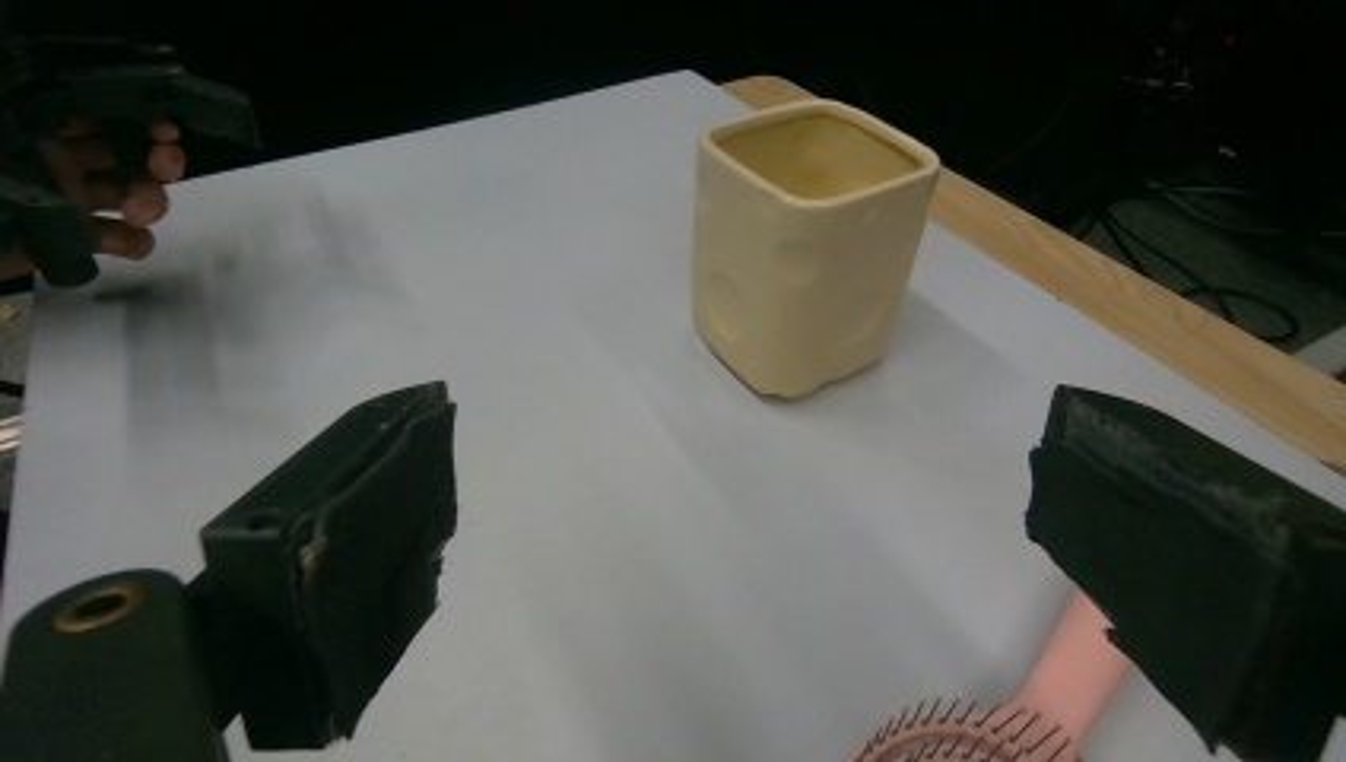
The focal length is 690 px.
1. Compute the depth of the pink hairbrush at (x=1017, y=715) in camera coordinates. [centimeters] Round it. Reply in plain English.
The camera sees the pink hairbrush at (x=1017, y=715) at a depth of 20 cm.
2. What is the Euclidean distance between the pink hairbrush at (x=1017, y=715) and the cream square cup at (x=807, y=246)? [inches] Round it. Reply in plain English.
Between the pink hairbrush at (x=1017, y=715) and the cream square cup at (x=807, y=246), the distance is 7 in.
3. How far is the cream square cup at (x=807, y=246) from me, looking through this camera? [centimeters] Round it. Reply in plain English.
The z-distance from the camera to the cream square cup at (x=807, y=246) is 26 cm.
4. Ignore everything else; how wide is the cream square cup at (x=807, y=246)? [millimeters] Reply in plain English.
The width across the cream square cup at (x=807, y=246) works out to 98 mm.
